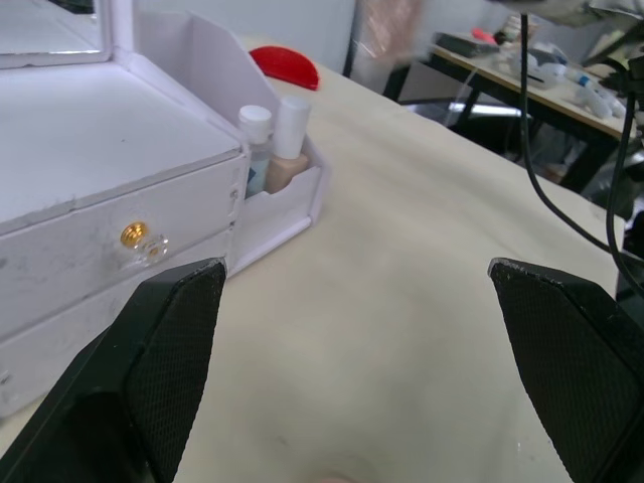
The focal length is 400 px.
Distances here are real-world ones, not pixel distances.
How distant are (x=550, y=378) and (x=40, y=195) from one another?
0.595 ft

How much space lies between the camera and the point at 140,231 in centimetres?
19.6

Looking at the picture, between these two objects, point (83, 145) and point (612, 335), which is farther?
point (83, 145)

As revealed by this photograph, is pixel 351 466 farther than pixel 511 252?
No

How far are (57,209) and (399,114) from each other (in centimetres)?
63.4

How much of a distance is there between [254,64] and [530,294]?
325mm

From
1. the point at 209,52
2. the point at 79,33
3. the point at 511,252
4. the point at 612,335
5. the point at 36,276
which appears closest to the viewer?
the point at 612,335

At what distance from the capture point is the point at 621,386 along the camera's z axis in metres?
0.060

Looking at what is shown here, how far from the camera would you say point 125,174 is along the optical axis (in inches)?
7.17

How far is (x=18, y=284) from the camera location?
0.522 feet

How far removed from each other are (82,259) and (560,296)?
18.3 centimetres

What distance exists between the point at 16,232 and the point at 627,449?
0.186 m

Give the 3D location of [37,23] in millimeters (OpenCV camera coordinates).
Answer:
(-191, -144, 268)

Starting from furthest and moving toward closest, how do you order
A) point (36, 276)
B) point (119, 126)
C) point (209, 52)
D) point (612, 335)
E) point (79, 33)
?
point (209, 52), point (79, 33), point (119, 126), point (36, 276), point (612, 335)

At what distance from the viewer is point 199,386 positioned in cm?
8.2

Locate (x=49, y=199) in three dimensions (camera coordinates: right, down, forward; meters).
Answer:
(-0.107, -0.015, 0.157)

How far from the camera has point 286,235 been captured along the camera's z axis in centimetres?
34.7

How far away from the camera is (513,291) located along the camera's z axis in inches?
3.61

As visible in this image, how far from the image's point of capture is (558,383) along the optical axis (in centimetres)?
7.4

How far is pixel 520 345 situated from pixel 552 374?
13 mm

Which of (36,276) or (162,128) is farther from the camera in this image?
(162,128)

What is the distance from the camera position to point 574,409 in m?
0.070

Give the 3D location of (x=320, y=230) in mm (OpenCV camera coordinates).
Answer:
(0, -7, 386)
